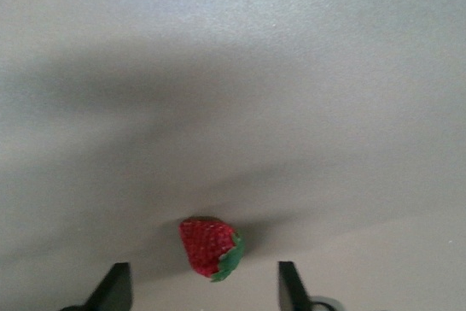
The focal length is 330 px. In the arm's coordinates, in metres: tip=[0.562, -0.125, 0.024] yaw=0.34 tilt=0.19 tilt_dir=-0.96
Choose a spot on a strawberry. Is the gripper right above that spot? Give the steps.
Strawberry: at (213, 247)
Going straight down, the gripper lands at: (204, 269)
Offset right in the image ≈ 0.005 m
Offset up in the image ≈ 0.010 m
Image right, in the arm's axes = (cos(yaw), sin(yaw)) = (cos(0.34), sin(0.34)) = (0.943, 0.333)
Image up, in the arm's axes = (-sin(yaw), cos(yaw)) = (-0.333, 0.943)
Move = offset right × image right + offset up × image up = 0.005 × (0.943, 0.333) + 0.010 × (-0.333, 0.943) = (0.001, 0.011) m
Goal = tip + move = (0.562, -0.125) + (0.001, 0.011) = (0.563, -0.114) m
Distance to move = √(0.001² + 0.011²) = 0.011 m
Lined up (within 0.02 m)? 0.011 < 0.02, so yes
